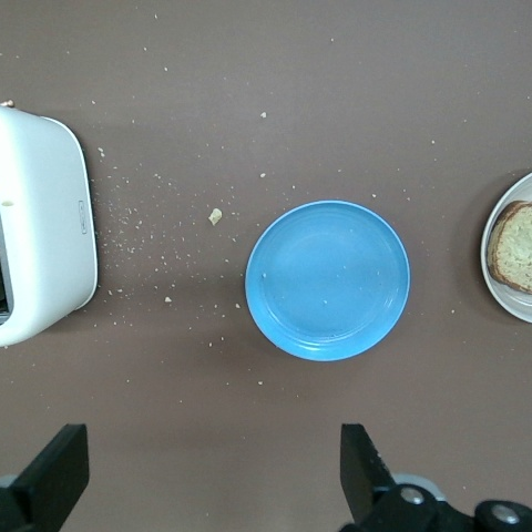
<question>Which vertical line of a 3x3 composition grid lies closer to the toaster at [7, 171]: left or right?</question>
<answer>Left</answer>
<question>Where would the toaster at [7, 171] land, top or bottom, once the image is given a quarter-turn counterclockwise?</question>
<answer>Bottom</answer>
